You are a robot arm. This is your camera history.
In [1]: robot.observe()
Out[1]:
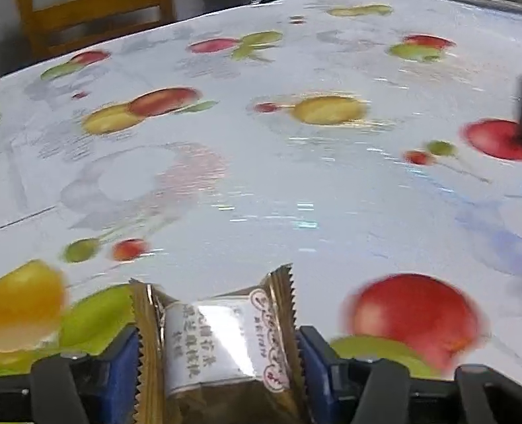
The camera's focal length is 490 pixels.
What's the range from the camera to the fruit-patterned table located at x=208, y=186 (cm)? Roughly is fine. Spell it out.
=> twenty-five centimetres
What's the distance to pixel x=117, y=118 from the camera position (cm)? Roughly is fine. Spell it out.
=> thirty-five centimetres
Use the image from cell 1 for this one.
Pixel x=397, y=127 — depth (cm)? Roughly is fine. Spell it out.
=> twenty-nine centimetres
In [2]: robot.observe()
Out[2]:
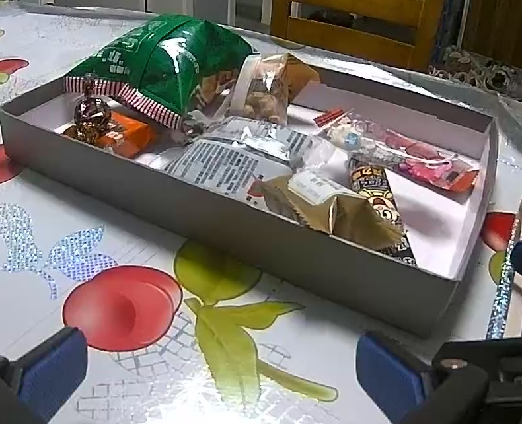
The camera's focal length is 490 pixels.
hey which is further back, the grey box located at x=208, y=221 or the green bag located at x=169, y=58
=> the green bag
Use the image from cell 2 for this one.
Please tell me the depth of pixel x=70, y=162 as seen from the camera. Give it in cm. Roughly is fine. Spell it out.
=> twenty-eight centimetres
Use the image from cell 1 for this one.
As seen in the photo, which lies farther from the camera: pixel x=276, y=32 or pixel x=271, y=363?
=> pixel x=276, y=32
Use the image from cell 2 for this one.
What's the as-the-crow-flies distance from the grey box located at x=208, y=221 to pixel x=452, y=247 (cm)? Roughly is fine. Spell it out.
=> fourteen centimetres
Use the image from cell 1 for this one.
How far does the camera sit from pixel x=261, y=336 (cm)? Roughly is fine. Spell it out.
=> fourteen centimetres
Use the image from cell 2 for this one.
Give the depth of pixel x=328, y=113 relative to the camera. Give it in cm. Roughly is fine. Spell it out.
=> thirty-seven centimetres
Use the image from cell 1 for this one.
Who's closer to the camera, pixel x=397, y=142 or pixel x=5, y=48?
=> pixel x=397, y=142
